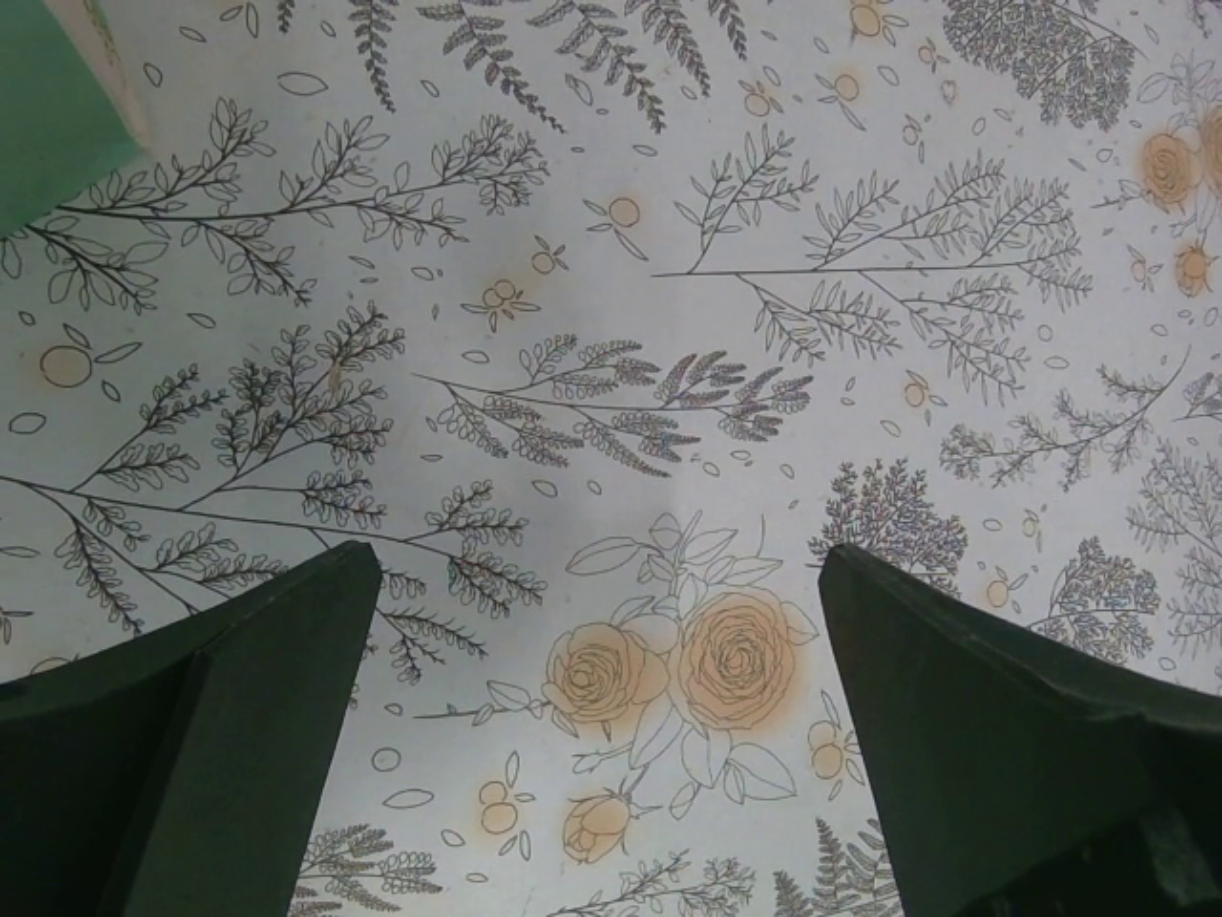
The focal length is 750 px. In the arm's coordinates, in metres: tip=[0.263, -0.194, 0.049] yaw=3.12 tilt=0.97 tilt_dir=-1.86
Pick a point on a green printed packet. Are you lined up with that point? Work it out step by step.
Green printed packet: at (69, 115)
Spot straight below the gripper: (539, 548)
Error right in the image ≈ -0.097 m
Error up in the image ≈ 0.084 m
Image right, in the arm's axes = (cos(yaw), sin(yaw)) = (cos(3.12), sin(3.12)) = (-1.000, 0.022)
Image up, in the arm's axes = (-sin(yaw), cos(yaw)) = (-0.022, -1.000)
Move = error right × image right + error up × image up = -0.097 × (-1.000, 0.022) + 0.084 × (-0.022, -1.000) = (0.095, -0.086) m
Goal = tip + move = (0.263, -0.194) + (0.095, -0.086) = (0.358, -0.280) m
Distance to move = √(0.095² + (-0.086)²) = 0.128 m
Lined up (within 0.02 m)? 0.128 ≥ 0.02, so no
